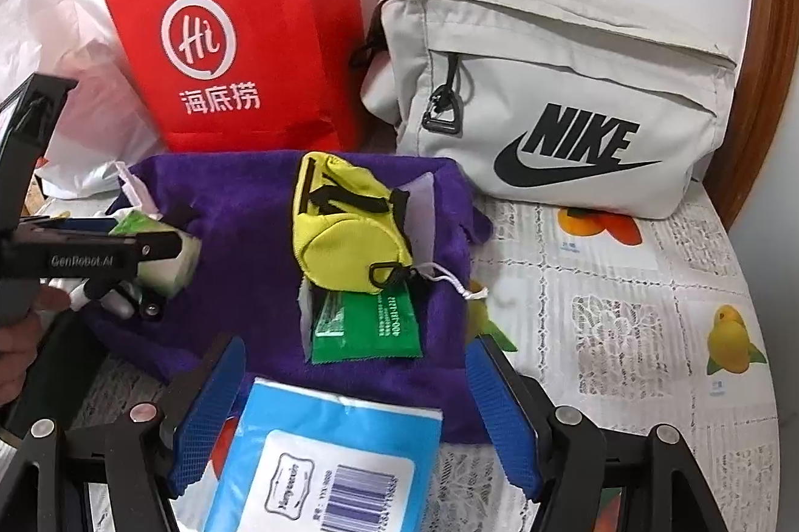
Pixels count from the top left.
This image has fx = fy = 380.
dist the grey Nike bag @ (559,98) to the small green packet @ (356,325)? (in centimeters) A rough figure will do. Just about 21 centimeters.
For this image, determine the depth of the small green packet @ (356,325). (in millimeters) The small green packet @ (356,325) sits about 190 millimeters away.
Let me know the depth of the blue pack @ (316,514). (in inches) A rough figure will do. Around 5 inches.
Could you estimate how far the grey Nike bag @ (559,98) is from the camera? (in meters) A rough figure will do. Maybe 0.23 meters.
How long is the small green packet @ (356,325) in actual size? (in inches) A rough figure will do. Probably 2 inches.
